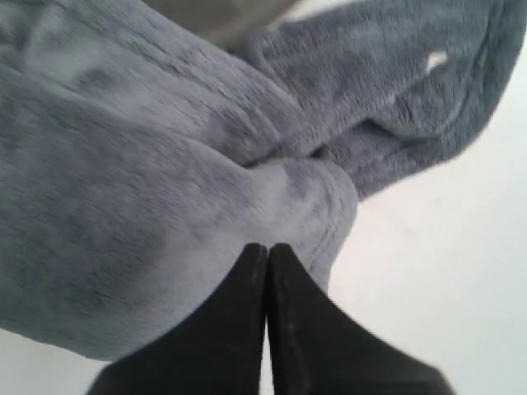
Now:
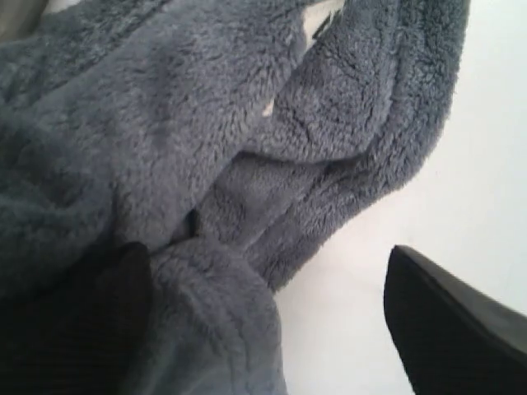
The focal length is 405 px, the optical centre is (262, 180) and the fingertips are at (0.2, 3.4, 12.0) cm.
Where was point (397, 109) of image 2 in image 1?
[461, 117]
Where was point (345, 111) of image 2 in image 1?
[434, 110]
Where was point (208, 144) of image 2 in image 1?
[361, 105]
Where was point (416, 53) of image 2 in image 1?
[477, 92]
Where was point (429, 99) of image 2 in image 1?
[479, 115]
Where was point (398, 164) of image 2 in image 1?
[452, 147]
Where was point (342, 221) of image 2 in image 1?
[402, 176]
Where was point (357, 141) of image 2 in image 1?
[436, 127]
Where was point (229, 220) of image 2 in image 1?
[342, 155]
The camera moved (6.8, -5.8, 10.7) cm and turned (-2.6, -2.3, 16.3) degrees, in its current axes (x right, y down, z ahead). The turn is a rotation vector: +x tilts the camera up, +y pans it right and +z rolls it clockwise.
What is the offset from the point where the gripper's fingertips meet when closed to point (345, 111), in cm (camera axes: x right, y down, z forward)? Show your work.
Same point in image 1: (434, 110)
Lens distortion: small
Corrected for the turn = (434, 110) rotated by (2.6, 2.3, -16.3) degrees = (425, 40)
Shift in x = 425 - 345 = 80 px
Pixels from centre = 425 - 262 = 163 px
Depth = (focal length × move right - pixels from centre × move ahead) / shift = (405 × 6.8 - 163 × 10.7) / 80 = (2754 - 1744.1) / 80 = 1009.9 / 80 = 12.6 cm
Right of the camera = (x - centre x) × depth / focal length = (345 - 262) × 12.6 / 405 = 2.6 cm
Down from the camera = (y - centre y) × depth / focal length = (111 - 180) × 12.6 / 405 = -2.1 cm
From the fingertips = (right, down, depth) - fingertips = (2.6, -2.1, 12.6) - (0.2, 3.4, 12.0) = (2.4, -5.5, 0.6) cm
Between the fingers? no
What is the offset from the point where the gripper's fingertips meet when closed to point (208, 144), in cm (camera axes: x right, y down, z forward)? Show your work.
Same point in image 1: (361, 105)
Lens distortion: small
Corrected for the turn = (361, 105) rotated by (2.6, 2.3, -16.3) degrees = (351, 58)
Shift in x = 351 - 208 = 143 px
Pixels from centre = 351 - 262 = 89 px
Depth = (focal length × move right - pixels from centre × move ahead) / shift = (405 × 6.8 - 89 × 10.7) / 143 = (2754 - 952.3) / 143 = 1801.7 / 143 = 12.6 cm
Right of the camera = (x - centre x) × depth / focal length = (208 - 262) × 12.6 / 405 = -1.7 cm
Down from the camera = (y - centre y) × depth / focal length = (144 - 180) × 12.6 / 405 = -1.1 cm
From the fingertips = (right, down, depth) - fingertips = (-1.7, -1.1, 12.6) - (0.2, 3.4, 12.0) = (-1.9, -4.5, 0.6) cm
Between the fingers? no
